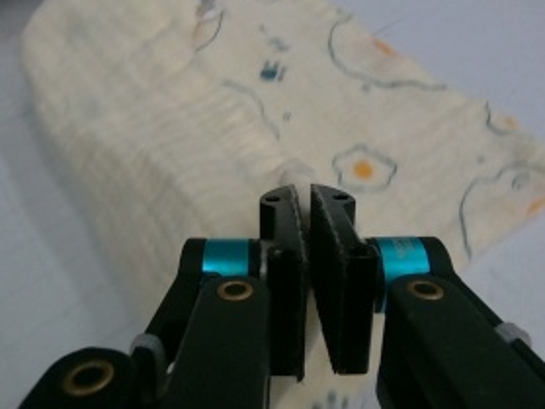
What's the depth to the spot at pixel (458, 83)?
Around 0.244m.
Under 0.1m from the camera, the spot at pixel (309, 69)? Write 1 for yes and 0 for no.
0
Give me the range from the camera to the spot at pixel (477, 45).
Around 0.266m.
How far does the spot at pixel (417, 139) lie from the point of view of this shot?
Around 0.217m.
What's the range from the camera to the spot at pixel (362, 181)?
Around 0.200m.
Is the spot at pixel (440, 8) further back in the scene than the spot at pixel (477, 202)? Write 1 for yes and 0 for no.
1
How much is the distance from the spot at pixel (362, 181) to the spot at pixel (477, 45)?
Around 0.138m.
